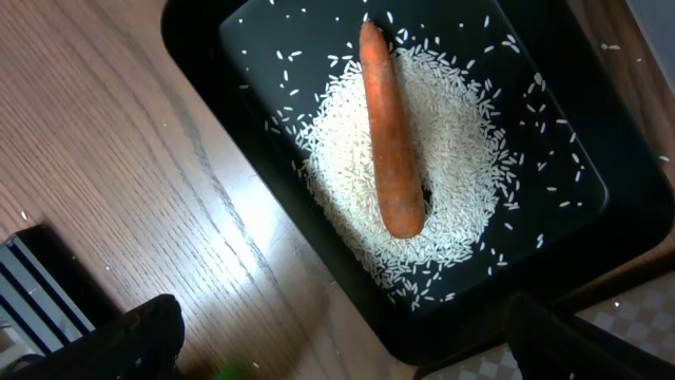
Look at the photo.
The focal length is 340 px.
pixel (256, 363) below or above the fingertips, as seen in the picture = below
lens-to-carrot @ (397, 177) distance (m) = 0.206
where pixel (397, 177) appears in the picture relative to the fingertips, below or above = above
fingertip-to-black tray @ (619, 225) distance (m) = 0.217
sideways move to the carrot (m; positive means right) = +0.035
